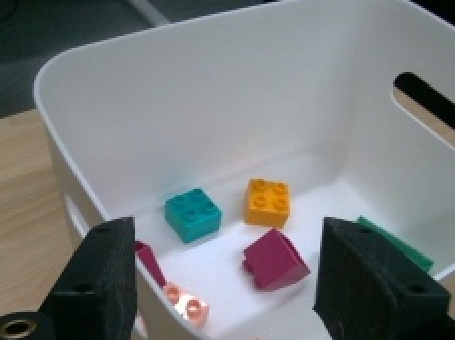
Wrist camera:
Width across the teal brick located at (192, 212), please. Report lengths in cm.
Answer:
about 3.7cm
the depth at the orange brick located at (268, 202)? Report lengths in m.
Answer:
about 0.335m
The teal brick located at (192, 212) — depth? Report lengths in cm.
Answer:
about 31.8cm
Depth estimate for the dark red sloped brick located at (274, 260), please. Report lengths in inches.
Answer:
about 11.7in
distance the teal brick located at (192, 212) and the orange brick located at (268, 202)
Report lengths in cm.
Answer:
about 6.2cm
